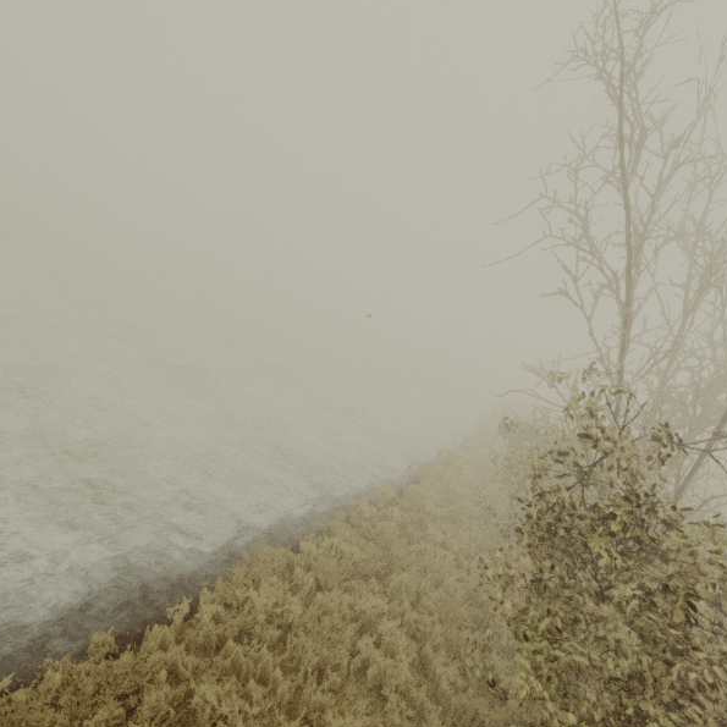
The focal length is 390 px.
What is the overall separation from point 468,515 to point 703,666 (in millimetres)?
7548

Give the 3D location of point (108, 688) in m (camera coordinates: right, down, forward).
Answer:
(-2.93, 3.74, 4.51)

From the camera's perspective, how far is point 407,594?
7.76m

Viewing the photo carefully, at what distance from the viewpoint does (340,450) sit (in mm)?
14233

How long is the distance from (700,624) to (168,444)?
11879 millimetres

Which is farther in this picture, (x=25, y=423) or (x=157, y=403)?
(x=157, y=403)

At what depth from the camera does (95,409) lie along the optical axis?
39.5ft

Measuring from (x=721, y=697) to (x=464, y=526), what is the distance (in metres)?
6.92

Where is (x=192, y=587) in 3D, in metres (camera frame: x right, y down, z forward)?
(-2.95, 3.87, 6.77)

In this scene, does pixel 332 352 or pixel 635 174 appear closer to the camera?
pixel 635 174

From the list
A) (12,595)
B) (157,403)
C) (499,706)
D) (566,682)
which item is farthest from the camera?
(157,403)

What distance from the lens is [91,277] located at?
27837 millimetres

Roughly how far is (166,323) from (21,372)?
435 inches

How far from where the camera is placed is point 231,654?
560 centimetres

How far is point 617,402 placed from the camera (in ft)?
22.5

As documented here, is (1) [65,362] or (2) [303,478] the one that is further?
(1) [65,362]

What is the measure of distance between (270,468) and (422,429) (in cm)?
940

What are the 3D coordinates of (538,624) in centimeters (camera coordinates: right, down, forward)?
(211, 316, 464)

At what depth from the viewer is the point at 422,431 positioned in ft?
61.6

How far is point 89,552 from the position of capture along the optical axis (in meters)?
6.98

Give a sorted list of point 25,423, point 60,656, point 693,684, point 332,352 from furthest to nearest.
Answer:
point 332,352
point 25,423
point 60,656
point 693,684

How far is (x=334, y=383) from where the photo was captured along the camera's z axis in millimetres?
22622

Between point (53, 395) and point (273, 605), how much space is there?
409 inches
